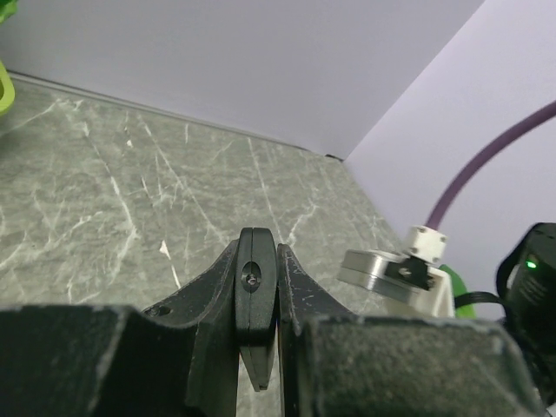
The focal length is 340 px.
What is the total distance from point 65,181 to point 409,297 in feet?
1.280

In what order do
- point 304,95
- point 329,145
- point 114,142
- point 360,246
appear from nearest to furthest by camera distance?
point 114,142 < point 360,246 < point 304,95 < point 329,145

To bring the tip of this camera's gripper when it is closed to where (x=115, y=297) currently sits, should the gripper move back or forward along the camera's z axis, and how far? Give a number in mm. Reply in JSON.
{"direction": "forward", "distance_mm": 186}

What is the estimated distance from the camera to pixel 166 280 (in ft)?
1.250

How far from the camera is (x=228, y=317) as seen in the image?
8.4 centimetres

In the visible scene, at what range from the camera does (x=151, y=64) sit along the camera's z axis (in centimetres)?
56.6

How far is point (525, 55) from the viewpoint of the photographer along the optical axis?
68.4 centimetres

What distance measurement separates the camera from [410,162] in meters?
0.852

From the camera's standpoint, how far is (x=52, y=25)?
466mm

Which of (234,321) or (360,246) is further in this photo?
(360,246)

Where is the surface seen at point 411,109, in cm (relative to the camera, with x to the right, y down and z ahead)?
(34.0, -25.7, 85.5)

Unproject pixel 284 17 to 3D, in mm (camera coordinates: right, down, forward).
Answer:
(13, -339, 594)

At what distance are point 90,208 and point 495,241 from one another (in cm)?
74.9

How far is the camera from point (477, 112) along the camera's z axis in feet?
2.445

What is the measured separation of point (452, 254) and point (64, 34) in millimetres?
837

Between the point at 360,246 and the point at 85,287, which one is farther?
the point at 360,246

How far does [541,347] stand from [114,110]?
591 mm

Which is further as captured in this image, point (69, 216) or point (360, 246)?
point (360, 246)

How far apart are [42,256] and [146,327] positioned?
0.351m

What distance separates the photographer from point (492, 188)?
0.718 meters

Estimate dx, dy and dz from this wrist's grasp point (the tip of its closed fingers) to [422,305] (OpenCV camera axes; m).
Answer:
(0.093, 0.039, 0.053)

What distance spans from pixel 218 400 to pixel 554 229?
8.72 inches

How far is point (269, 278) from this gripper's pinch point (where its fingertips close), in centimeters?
4.6

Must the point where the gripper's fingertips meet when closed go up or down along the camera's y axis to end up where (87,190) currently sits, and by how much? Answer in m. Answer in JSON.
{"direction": "up", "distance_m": 0.042}

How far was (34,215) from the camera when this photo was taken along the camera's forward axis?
0.345m

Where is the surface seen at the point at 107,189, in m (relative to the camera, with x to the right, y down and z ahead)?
(-0.211, -0.026, 0.422)

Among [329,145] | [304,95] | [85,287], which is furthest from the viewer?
[329,145]
